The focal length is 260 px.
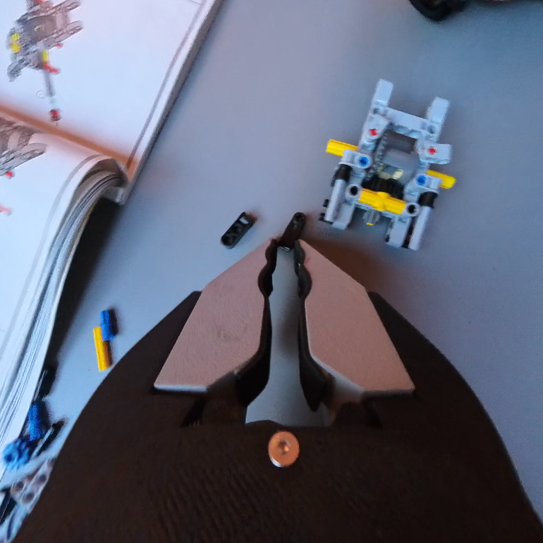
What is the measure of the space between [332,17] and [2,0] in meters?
0.210

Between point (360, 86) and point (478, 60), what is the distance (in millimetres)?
84

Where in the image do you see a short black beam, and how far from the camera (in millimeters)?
(238,229), 150 millimeters

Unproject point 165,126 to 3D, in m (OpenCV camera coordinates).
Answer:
(-0.065, -0.091, 0.165)

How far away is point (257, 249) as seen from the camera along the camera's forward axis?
121 mm

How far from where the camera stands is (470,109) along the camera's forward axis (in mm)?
161

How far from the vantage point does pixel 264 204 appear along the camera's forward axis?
0.158m

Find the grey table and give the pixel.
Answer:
[480,292]

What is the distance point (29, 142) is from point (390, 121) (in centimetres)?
18.0

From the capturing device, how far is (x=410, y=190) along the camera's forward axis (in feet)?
0.451

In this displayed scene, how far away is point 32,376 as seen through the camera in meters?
0.143

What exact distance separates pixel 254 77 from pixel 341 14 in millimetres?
77

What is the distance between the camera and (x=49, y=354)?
0.150m

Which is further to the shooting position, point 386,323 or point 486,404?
point 486,404

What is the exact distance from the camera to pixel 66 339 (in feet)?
0.496

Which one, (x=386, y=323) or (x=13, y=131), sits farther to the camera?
(x=13, y=131)

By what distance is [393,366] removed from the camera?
0.068 metres

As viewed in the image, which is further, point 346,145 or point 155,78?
point 155,78

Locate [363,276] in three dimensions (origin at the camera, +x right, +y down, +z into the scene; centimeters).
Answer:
(5.5, 0.3, 15.1)

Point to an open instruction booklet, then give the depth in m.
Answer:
(76, 90), 0.163 m
